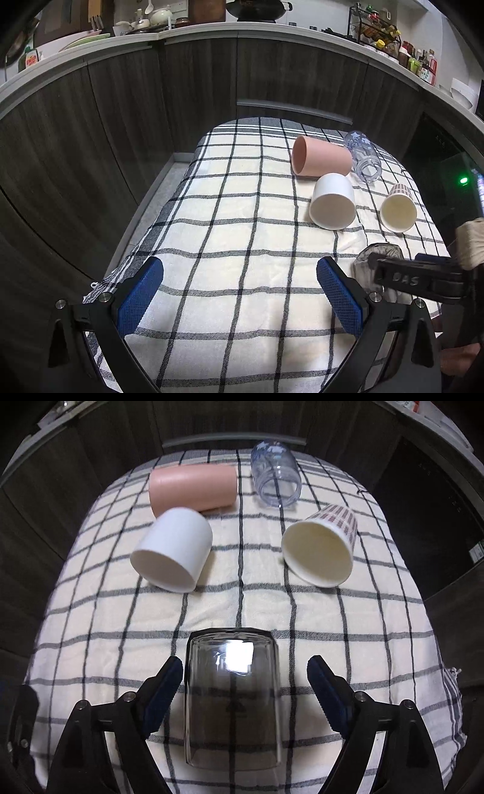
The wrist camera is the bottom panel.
Operator: Distance of the surface at (112, 598) from camera < 8 centimetres?
Robot: No
Operator: Distance of the surface at (115, 668) from camera < 30 centimetres?
Robot: Yes
Operator: Distance of the surface at (287, 571) from camera < 10 centimetres?
Robot: No
